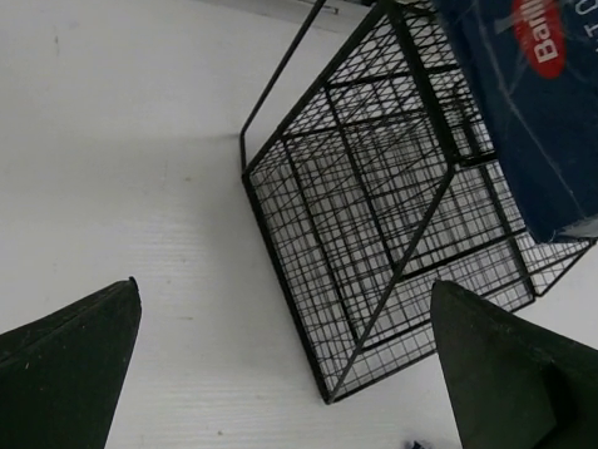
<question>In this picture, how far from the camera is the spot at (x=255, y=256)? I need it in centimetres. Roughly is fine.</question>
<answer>It's 40 centimetres away.</answer>
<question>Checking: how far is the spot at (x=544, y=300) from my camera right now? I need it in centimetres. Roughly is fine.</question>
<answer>The spot at (x=544, y=300) sits about 50 centimetres away.</answer>
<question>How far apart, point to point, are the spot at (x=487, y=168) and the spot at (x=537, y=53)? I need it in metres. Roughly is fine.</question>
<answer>My estimate is 0.34 metres.</answer>
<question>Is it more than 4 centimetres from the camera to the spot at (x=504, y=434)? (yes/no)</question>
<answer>Yes</answer>
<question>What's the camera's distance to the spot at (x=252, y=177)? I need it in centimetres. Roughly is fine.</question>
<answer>That's 41 centimetres.</answer>
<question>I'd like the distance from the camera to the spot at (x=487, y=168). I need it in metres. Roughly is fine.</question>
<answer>The depth is 0.51 metres.</answer>
